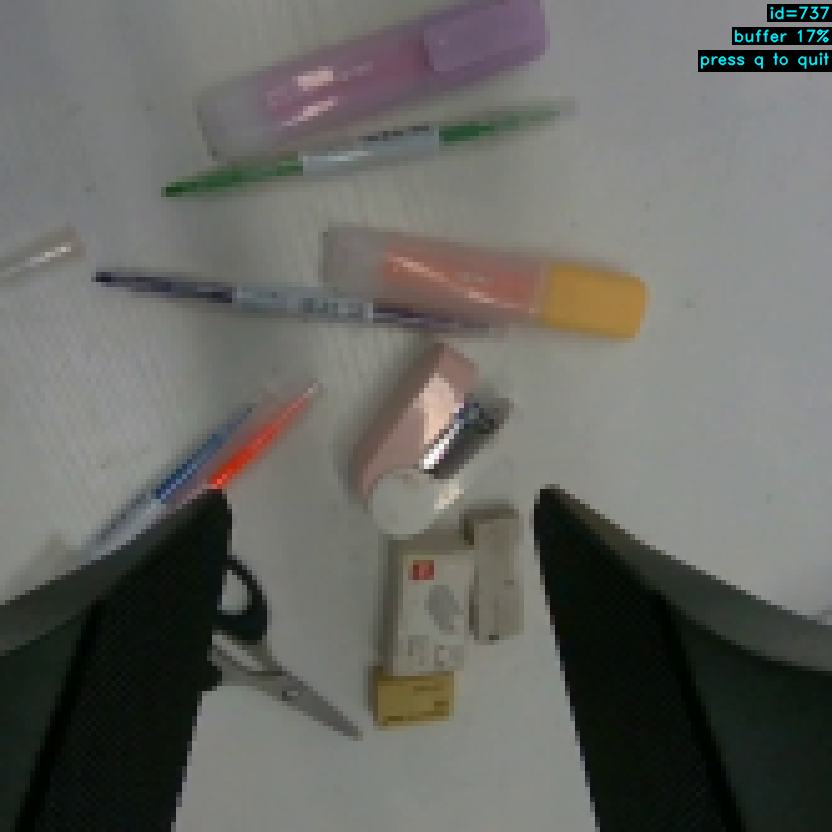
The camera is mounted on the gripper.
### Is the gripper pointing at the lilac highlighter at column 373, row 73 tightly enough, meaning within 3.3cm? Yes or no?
yes

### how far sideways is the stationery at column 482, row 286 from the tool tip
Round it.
right 3cm

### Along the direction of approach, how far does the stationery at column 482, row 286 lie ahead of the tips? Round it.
11cm

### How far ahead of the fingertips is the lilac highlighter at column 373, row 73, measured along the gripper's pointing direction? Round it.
15cm

